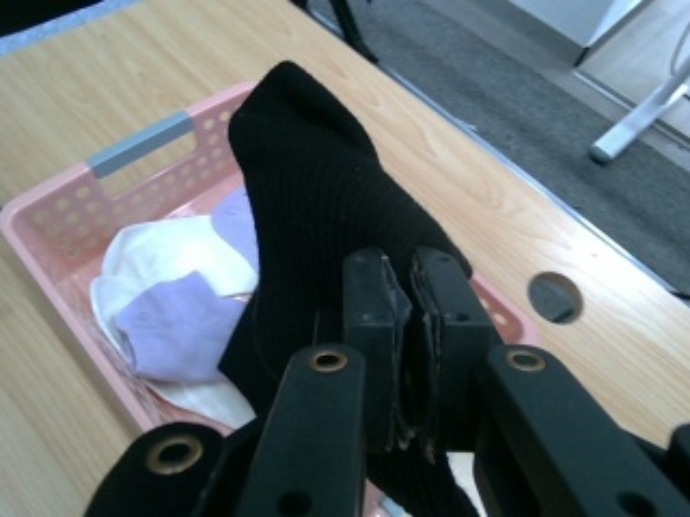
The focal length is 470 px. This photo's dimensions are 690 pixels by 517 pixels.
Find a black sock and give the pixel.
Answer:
(315, 184)

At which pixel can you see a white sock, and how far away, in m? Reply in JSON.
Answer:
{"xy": [158, 253], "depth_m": 0.377}

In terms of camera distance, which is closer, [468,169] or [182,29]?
[468,169]

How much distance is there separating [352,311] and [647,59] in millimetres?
1867

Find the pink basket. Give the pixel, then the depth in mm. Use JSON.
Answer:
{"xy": [61, 199], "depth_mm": 318}

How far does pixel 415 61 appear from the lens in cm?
143.7

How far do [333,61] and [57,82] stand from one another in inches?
10.92

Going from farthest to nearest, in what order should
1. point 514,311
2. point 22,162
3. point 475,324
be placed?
point 22,162 → point 514,311 → point 475,324

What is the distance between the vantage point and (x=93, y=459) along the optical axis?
1.021ft

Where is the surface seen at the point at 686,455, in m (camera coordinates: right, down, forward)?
(0.040, 0.023, 0.054)

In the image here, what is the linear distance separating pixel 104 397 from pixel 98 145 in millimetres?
233

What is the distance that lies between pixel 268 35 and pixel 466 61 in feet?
3.635

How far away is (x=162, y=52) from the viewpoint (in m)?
0.494

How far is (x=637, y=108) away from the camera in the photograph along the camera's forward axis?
1.358m

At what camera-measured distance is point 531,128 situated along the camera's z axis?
1.341m

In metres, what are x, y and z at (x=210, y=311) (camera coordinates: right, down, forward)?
(-0.099, 0.039, 0.350)

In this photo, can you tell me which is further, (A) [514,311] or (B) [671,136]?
(B) [671,136]

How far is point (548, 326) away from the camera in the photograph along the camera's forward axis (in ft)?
1.263

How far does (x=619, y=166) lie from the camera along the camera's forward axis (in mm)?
1295

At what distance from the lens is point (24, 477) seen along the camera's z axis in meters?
0.303
